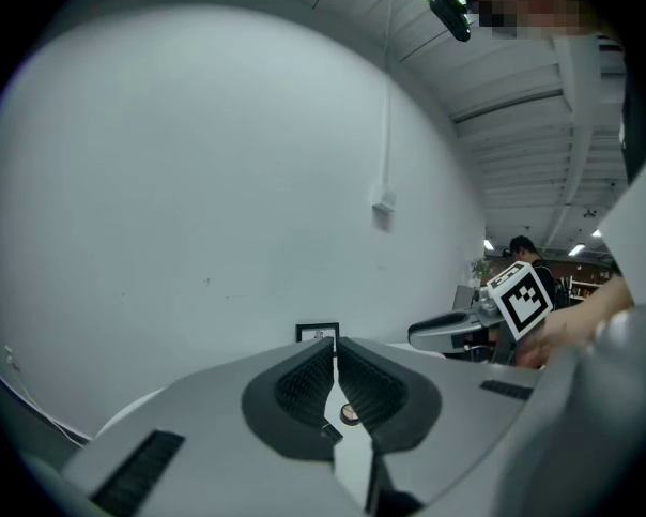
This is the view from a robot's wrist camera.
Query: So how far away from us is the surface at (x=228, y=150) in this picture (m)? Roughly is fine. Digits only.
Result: 0.35
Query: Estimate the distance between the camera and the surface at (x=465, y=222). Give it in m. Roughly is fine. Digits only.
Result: 1.08
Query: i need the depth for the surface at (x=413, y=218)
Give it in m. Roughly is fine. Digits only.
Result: 0.70
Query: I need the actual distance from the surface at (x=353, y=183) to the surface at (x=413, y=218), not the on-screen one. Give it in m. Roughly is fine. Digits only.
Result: 0.38
